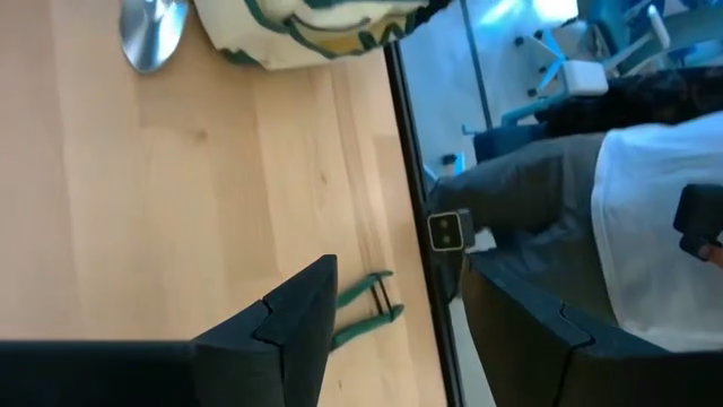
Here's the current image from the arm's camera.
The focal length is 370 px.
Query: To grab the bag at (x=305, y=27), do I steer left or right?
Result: left
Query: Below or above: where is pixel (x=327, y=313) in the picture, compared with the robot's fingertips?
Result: below
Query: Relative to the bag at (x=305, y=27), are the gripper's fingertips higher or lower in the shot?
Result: lower
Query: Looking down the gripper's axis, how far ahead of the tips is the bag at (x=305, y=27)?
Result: 19.9 cm
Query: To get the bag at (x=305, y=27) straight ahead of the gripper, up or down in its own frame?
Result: up
